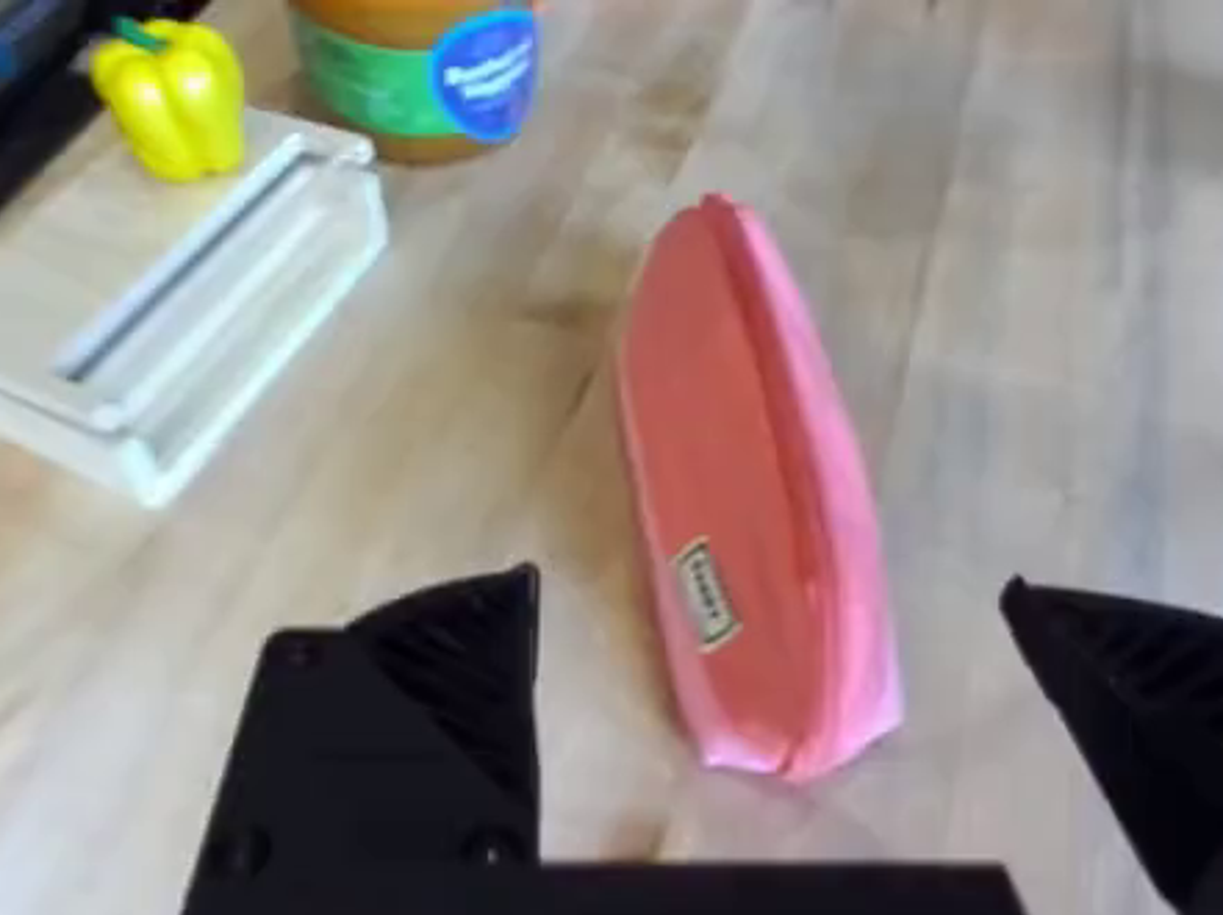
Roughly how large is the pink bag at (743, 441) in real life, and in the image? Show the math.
True size ~ 19.9 cm
Edge pixels: (699, 206), (807, 778)
Apparent size = sqrt((807 - 699)**2 + (778 - 206)**2) = 582 px
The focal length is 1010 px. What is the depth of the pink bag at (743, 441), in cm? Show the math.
Depth = focal length * true size / apparent size = 1010 * 19.9 / 582 = 34.5 cm
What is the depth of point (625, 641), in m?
0.377
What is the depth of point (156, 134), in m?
0.418
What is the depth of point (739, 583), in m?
0.325
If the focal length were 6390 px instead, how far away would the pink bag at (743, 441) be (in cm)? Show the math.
Depth = focal length * true size / apparent size = 6390 * 19.9 / 582 = 218.5 cm
